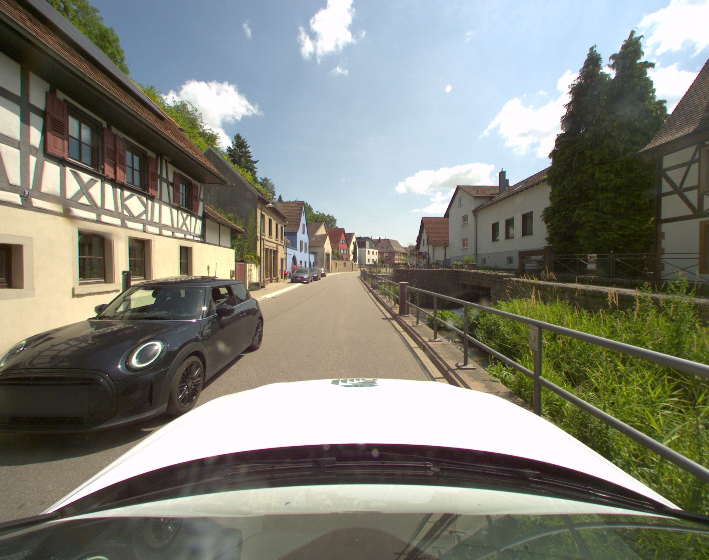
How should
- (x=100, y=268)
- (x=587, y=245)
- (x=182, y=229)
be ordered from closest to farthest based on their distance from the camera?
(x=100, y=268) < (x=182, y=229) < (x=587, y=245)

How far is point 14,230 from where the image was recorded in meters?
4.64

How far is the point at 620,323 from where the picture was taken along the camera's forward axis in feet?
16.8

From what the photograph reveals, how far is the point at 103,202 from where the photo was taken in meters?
6.82

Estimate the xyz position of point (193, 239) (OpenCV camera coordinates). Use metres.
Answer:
(-6.73, -1.67, 11.71)

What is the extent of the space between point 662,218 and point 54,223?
19526 mm

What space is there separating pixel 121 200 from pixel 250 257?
13626 millimetres

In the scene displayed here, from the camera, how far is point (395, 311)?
422 inches

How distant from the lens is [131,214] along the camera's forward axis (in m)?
7.94

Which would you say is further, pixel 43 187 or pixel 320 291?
pixel 320 291

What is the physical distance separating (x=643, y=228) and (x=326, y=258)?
50806 millimetres

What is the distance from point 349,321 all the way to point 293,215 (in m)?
37.2

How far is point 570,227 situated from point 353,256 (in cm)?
6429

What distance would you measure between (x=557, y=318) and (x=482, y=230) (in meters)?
25.5

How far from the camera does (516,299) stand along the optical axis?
8632 mm

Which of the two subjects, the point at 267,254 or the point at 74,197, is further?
the point at 267,254

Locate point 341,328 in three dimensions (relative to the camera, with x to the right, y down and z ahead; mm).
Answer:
(-359, 1306, 7759)

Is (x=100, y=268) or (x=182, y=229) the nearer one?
(x=100, y=268)

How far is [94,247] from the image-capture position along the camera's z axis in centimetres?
694

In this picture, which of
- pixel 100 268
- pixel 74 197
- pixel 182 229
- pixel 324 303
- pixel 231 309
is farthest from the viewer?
pixel 324 303

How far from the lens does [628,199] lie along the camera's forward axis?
45.9 ft

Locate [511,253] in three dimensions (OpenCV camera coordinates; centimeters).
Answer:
(1335, -223, 2432)

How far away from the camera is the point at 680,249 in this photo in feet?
36.6
